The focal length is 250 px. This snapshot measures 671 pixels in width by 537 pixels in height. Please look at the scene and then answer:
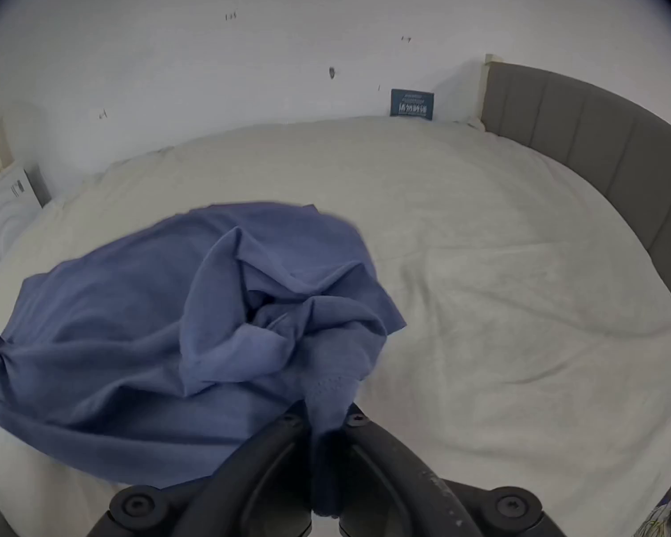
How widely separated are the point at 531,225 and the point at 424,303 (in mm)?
232

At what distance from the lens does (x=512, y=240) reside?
258 millimetres

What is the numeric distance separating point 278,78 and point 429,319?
3.153 ft

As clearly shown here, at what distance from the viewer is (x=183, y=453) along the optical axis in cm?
11.2

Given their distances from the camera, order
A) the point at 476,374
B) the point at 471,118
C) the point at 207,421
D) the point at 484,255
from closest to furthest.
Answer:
the point at 207,421 → the point at 476,374 → the point at 484,255 → the point at 471,118

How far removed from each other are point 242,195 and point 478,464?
404 millimetres

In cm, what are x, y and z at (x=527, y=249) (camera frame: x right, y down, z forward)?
(23.0, -2.9, 24.6)

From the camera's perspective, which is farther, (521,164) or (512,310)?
(521,164)

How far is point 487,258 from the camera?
23.6cm

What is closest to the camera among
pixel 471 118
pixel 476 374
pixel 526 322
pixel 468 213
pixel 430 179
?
pixel 476 374

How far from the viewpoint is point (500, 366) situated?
0.512 ft

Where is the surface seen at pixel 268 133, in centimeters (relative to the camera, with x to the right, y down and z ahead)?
(-19.3, -39.9, 66.2)

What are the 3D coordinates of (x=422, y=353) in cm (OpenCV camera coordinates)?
(6.4, 6.1, 17.0)

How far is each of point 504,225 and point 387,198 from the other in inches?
6.28

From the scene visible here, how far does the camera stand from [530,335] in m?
0.171

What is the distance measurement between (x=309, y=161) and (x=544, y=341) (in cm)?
43.9

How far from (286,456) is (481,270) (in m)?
0.236

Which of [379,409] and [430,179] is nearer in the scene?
[379,409]

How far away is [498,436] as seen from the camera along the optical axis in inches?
4.73

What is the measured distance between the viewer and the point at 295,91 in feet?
2.573

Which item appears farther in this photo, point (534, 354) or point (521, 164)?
point (521, 164)

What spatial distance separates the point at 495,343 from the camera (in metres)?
0.170

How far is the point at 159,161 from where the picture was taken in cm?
61.3
